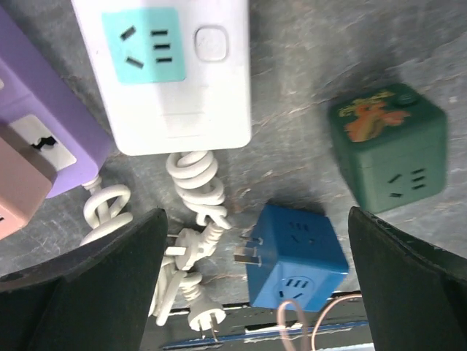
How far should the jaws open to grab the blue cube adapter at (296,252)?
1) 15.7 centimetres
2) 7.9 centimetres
2
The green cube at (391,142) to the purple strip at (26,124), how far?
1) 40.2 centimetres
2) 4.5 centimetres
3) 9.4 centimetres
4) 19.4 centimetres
4
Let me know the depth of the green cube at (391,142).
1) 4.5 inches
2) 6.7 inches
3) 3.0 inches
2
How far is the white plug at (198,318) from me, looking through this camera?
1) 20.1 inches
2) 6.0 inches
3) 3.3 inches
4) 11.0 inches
4
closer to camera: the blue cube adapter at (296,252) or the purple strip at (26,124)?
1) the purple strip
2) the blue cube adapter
1
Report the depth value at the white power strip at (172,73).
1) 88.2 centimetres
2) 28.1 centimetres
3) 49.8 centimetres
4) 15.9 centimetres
4
